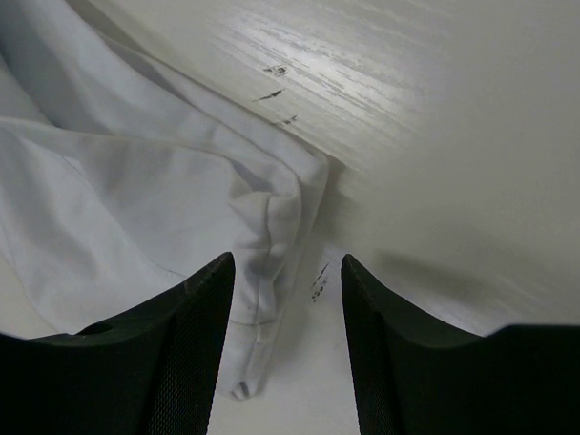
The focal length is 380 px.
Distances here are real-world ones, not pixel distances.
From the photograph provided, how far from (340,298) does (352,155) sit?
0.212ft

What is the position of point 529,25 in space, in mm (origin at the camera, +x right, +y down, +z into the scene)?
(79, -63, 119)

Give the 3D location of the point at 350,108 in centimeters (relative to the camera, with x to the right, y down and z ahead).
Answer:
(2.5, -4.5, 15.2)

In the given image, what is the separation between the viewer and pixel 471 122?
0.435 ft

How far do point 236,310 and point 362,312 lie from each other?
86mm

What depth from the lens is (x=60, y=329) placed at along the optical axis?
239 millimetres

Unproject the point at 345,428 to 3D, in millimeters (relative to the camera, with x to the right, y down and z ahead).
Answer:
(28, 105, 185)

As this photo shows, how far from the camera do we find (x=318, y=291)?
6.95 inches

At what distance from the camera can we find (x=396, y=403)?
0.061m

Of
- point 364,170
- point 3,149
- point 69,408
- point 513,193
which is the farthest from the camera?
point 3,149

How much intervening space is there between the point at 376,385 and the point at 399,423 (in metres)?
0.011

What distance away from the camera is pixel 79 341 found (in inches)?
2.48

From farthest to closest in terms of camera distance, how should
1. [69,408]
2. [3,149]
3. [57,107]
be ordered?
[3,149] → [57,107] → [69,408]

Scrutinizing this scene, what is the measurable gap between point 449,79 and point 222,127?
98mm

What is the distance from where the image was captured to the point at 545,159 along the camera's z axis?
0.124m

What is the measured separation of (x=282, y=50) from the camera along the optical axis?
161mm

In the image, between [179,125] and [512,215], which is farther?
[179,125]

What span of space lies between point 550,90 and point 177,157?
0.502ft

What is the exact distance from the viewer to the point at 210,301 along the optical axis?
0.111m

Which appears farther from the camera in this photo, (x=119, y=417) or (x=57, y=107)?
(x=57, y=107)

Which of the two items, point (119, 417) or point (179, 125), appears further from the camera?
point (179, 125)

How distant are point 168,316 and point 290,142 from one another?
0.324 ft

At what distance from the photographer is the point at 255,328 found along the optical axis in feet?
0.558
